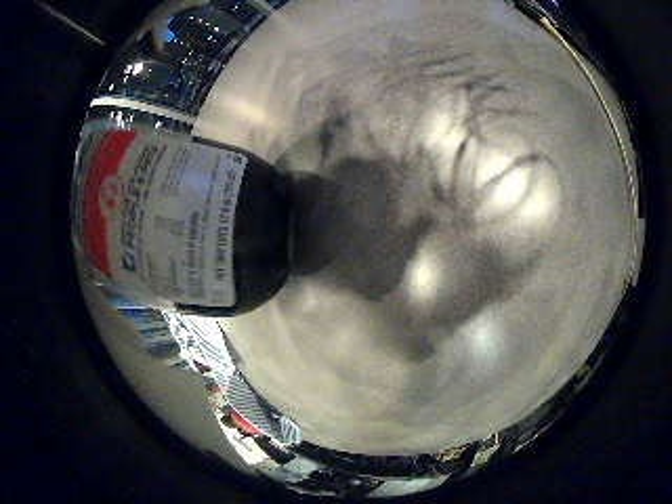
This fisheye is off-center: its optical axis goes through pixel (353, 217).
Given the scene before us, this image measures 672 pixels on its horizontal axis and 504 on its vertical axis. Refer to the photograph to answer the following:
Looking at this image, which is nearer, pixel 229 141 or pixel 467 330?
pixel 467 330

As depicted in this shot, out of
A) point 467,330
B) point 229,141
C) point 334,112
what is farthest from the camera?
point 229,141

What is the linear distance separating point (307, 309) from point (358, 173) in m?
0.082

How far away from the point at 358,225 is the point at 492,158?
65 mm

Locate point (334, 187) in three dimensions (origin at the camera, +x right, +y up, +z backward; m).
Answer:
(-0.011, 0.011, -0.078)

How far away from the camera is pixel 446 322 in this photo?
2.07 inches

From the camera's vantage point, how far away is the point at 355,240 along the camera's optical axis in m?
0.071

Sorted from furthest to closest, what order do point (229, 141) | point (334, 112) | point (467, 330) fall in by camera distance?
point (229, 141) > point (334, 112) > point (467, 330)

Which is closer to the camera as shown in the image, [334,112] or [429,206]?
[429,206]

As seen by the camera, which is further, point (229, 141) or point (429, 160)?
point (229, 141)

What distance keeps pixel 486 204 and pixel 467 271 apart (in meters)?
0.027

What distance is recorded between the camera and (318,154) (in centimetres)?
8.4

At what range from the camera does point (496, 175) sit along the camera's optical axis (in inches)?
1.91

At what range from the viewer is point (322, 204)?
80 millimetres

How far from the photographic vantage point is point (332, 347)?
0.074m

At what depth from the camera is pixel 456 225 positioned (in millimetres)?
55

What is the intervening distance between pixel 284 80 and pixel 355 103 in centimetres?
9.4

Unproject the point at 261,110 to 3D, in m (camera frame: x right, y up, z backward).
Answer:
(-0.090, 0.093, -0.118)

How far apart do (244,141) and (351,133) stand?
119 millimetres

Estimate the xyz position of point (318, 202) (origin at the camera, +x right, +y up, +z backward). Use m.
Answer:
(-0.021, 0.004, -0.081)

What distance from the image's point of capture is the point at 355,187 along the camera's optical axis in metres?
0.073

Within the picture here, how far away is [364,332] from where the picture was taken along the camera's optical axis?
6.7 cm

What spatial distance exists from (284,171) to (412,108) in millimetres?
82
